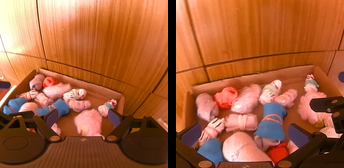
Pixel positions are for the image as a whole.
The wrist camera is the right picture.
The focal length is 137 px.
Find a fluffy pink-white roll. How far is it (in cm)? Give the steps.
Location: (246, 100)
Endpoints: (239, 94), (256, 106)
Size in the image = sqrt((256 - 239)^2 + (106 - 94)^2) = 21 px
Real size ≈ 3.8 cm
Depth = focal length * real size / size in the image = 137 * 3.8 / 21 = 24.8 cm
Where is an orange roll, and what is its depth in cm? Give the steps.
Location: (226, 96)
Endpoints: (217, 104), (237, 91)
Size in the image = sqrt((237 - 217)^2 + (104 - 91)^2) = 24 px
Real size ≈ 4.6 cm
Depth = focal length * real size / size in the image = 137 * 4.6 / 24 = 26.3 cm
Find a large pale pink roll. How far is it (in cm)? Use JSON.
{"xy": [242, 147], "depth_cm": 17.1}
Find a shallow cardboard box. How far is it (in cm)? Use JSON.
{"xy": [320, 75], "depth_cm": 26.4}
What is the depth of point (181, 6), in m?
0.163
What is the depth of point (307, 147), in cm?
7.4
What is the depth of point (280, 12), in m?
0.200
